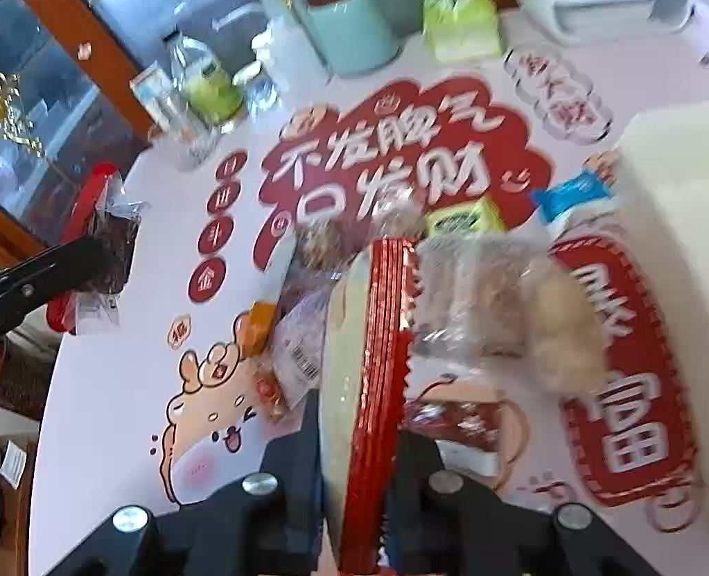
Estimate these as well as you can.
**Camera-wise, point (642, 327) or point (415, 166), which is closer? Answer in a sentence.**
That's point (642, 327).

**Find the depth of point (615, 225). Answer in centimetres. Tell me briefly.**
Maybe 30.6 cm.

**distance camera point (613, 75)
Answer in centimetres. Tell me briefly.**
Roughly 39.4 cm from the viewpoint.

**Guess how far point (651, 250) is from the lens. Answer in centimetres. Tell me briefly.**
About 24.4 cm.

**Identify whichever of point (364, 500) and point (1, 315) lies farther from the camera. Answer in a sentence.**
Point (1, 315) is deeper.

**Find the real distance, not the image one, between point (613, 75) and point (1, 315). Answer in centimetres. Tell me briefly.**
Around 58.2 cm, point to point.

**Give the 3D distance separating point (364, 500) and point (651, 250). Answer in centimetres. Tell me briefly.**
Best guess: 27.6 cm.

